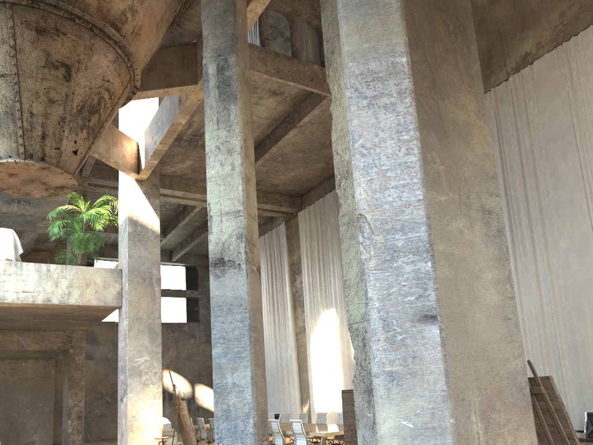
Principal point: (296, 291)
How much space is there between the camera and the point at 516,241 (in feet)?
39.1

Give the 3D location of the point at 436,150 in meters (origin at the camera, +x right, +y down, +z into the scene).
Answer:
(0.99, -1.00, 3.61)

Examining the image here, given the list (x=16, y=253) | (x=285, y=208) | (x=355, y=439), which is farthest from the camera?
(x=285, y=208)

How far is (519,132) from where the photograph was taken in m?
12.1

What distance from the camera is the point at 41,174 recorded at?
4.69 m

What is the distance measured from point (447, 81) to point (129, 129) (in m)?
7.49

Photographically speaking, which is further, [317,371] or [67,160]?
[317,371]

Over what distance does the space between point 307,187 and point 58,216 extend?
32.4 feet

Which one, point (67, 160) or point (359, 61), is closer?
point (359, 61)

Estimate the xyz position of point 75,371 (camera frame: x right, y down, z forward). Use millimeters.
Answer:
(-6558, 2384, 15107)

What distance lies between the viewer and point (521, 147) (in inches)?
473

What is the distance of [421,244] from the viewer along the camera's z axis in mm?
2271

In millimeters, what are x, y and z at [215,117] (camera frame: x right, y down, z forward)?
(-668, -1428, 4178)

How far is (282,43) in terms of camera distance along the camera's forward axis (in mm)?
17938

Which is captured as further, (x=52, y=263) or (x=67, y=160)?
(x=52, y=263)

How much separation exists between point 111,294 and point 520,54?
10.9 metres

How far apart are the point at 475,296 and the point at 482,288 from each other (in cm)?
11

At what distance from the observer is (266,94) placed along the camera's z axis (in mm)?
13508

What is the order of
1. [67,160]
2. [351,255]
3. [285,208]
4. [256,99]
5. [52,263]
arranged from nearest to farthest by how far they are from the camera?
1. [351,255]
2. [67,160]
3. [256,99]
4. [285,208]
5. [52,263]

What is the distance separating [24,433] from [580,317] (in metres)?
21.7

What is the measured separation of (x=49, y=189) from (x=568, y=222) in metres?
10.1

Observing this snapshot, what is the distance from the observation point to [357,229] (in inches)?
143

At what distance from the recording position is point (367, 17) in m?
2.54
